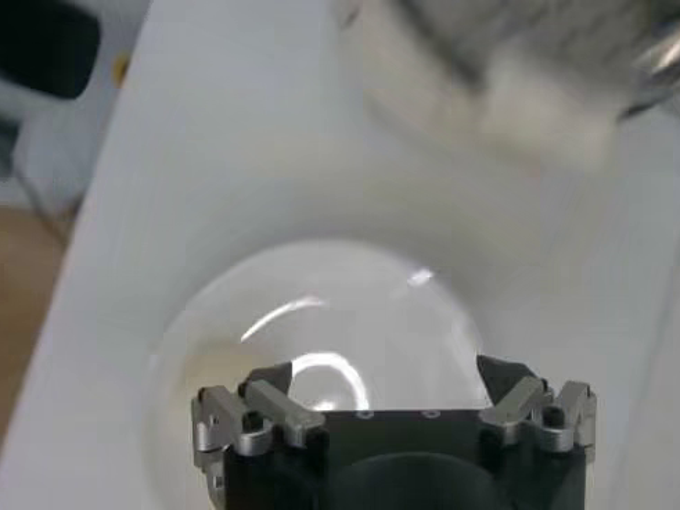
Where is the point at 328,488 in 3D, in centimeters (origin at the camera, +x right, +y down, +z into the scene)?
(-0.3, 6.6, 13.0)

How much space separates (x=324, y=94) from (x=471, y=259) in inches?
8.43

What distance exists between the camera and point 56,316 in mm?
396

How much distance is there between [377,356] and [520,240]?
19.0 centimetres

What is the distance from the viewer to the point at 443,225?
17.79 inches

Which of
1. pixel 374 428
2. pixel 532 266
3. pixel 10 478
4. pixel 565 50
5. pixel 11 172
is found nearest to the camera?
pixel 374 428

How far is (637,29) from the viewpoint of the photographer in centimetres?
31.9

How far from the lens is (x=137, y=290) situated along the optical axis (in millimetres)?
405

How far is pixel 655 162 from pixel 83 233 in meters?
0.58

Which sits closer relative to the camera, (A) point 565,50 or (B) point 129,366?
(A) point 565,50

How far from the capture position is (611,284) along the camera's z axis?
1.591 feet

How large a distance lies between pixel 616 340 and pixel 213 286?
42.8 centimetres

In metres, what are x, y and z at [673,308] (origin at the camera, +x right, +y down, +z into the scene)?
(0.376, 0.060, 0.491)

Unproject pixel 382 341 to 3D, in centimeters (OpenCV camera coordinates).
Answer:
(4.1, 8.2, 43.4)

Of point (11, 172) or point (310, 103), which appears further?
point (11, 172)

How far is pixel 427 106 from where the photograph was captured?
35.3 centimetres

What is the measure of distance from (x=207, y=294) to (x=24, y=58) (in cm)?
74.5

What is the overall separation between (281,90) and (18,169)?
73.7 centimetres

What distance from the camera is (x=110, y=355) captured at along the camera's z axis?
402 mm

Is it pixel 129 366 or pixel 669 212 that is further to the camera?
pixel 669 212

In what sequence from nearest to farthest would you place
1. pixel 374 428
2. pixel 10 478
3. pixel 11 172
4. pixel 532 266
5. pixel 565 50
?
1. pixel 374 428
2. pixel 565 50
3. pixel 10 478
4. pixel 532 266
5. pixel 11 172

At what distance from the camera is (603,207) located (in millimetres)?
482

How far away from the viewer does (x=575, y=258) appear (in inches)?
18.78
